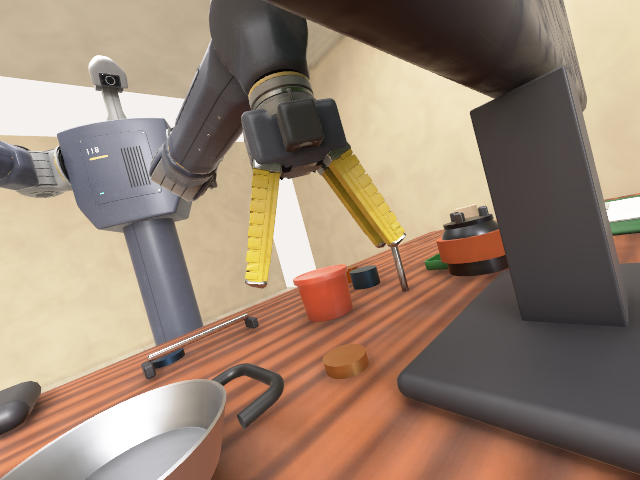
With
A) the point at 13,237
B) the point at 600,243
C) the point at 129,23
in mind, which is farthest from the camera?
the point at 13,237

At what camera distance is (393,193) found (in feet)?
9.939

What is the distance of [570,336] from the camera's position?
18.8cm

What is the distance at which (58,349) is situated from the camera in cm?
324.0

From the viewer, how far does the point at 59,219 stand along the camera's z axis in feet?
11.225

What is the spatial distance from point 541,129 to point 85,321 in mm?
4641

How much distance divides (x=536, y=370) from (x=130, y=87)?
4.027 meters

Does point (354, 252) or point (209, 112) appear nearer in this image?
point (209, 112)

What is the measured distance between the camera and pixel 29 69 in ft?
8.019

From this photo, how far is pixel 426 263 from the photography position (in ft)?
1.831

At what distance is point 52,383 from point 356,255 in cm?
394.1

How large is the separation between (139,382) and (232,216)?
4750mm

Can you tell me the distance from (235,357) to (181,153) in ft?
0.985

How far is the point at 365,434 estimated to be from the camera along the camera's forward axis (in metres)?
0.176

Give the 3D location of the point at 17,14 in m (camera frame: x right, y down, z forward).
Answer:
(-2.205, -1.644, 1.971)

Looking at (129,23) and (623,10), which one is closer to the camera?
(623,10)

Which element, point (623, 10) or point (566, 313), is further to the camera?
point (623, 10)

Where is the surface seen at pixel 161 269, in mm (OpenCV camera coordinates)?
(-497, 93, 848)

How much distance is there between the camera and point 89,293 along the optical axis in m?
3.495

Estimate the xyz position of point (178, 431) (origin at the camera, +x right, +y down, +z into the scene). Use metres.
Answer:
(-0.104, 0.141, 0.198)

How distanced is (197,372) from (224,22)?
0.391 m

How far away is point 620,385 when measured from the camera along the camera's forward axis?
13.7 centimetres

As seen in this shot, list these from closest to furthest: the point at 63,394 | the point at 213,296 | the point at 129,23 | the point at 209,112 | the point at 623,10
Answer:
the point at 209,112, the point at 63,394, the point at 623,10, the point at 129,23, the point at 213,296
